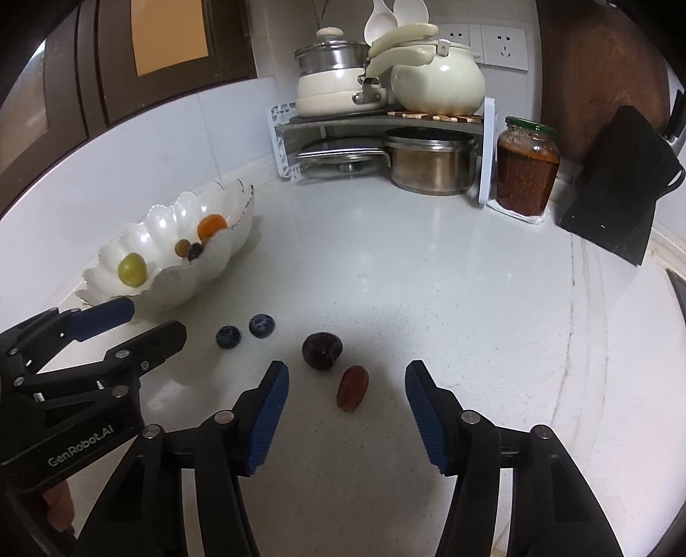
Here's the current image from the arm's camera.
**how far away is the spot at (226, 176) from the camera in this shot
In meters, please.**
I'd estimate 0.46 meters.

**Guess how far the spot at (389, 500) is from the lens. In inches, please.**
Looks like 5 inches.

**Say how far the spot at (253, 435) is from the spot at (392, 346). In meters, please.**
The distance is about 0.14 meters.

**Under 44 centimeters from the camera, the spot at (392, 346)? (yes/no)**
yes

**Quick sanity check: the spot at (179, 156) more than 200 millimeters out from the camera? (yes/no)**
yes

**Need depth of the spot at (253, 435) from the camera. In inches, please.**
3 inches, roughly.

